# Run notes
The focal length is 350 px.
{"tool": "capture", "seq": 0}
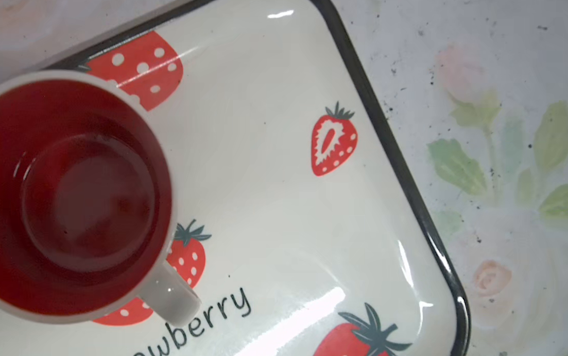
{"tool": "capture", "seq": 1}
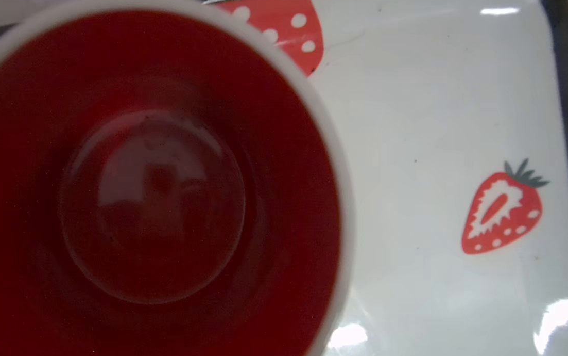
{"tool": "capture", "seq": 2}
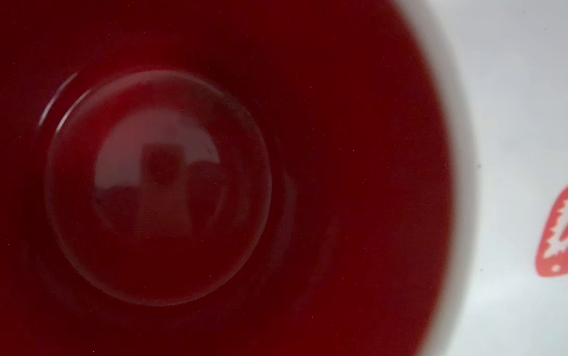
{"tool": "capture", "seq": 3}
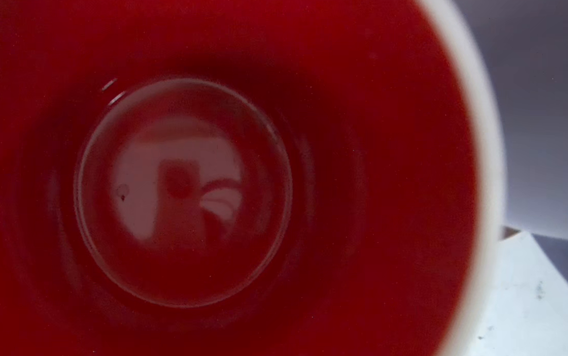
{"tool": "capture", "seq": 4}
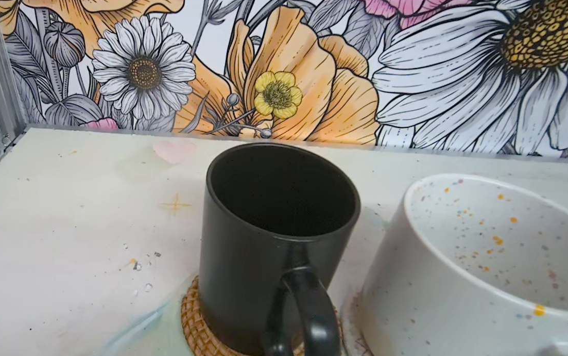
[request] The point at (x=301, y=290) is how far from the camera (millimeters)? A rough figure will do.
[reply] 160
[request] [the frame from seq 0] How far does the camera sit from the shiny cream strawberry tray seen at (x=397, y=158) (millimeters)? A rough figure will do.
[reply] 249
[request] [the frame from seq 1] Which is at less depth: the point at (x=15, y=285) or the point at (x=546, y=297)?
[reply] point at (x=15, y=285)
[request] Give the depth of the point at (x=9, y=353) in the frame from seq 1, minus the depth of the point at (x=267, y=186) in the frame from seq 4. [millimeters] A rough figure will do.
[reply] -170
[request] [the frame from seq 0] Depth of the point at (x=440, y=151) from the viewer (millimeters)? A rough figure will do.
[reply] 283
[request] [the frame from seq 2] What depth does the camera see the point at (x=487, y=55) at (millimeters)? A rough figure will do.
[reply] 151
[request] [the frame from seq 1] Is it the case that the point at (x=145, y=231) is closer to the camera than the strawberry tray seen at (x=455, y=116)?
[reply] yes
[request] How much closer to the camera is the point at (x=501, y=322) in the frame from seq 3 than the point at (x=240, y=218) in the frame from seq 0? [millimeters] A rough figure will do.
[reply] 33
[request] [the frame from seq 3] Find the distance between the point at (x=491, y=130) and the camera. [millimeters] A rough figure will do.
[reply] 56
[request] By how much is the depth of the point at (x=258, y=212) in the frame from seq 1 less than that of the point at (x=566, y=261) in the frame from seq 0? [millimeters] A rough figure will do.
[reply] 185
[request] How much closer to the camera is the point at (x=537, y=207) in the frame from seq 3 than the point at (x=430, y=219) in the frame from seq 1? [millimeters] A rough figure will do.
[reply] 79
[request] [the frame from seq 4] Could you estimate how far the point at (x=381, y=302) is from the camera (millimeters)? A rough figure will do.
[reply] 210
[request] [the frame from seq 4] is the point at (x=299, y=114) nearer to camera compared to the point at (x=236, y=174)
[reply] no
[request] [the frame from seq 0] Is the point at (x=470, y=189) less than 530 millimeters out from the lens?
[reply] yes
